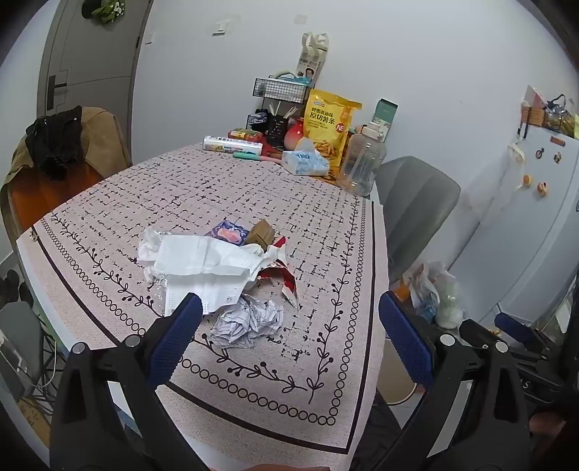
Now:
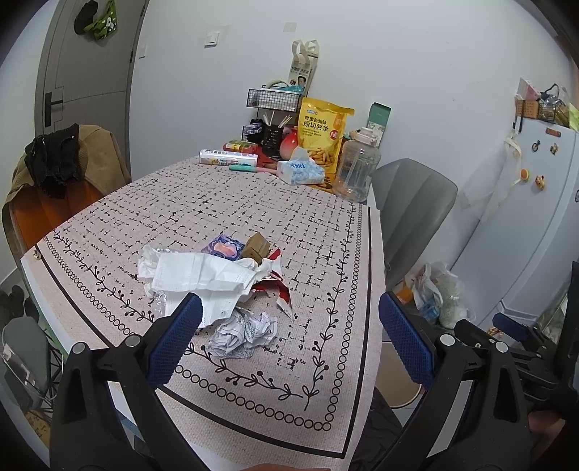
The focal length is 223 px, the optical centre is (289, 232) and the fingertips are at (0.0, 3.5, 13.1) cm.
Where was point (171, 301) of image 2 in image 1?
[172, 286]
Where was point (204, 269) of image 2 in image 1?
[209, 253]
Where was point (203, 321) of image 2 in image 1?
[206, 308]
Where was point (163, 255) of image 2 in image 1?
[166, 237]
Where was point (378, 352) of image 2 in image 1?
[381, 346]
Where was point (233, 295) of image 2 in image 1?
[239, 281]
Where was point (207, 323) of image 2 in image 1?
[211, 310]
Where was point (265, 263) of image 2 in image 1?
[271, 250]
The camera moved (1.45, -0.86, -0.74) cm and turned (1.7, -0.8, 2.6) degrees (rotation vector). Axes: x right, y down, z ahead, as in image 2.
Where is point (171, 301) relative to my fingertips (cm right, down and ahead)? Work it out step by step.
Match in image 1: (172, 286)
Lens distortion: too large to triangulate
Estimated depth: about 22.3 cm
Right of the camera: about -13.6 cm
Down from the camera: about 8.0 cm
Offset = (right, down, depth) - fingertips = (-13.6, 8.0, 22.3) - (0.0, 3.5, 13.1) = (-13.6, 4.5, 9.2) cm
Would the fingertips close on that exact spot? no
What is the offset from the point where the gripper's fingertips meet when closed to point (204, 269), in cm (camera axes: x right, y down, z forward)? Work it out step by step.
Match in image 1: (209, 253)
Lens distortion: small
Without the rotation = (209, 253) rotated by (-1.7, 0.8, -2.6) degrees = (213, 263)
Disparity in x = 213 - 204 = 9 px, too small to triangulate
Estimated depth: about 24.5 cm
Right of the camera: about -9.9 cm
Down from the camera: about 4.3 cm
Offset = (right, down, depth) - fingertips = (-9.9, 4.3, 24.5) - (0.0, 3.5, 13.1) = (-9.9, 0.8, 11.4) cm
Would the fingertips close on that exact spot? no
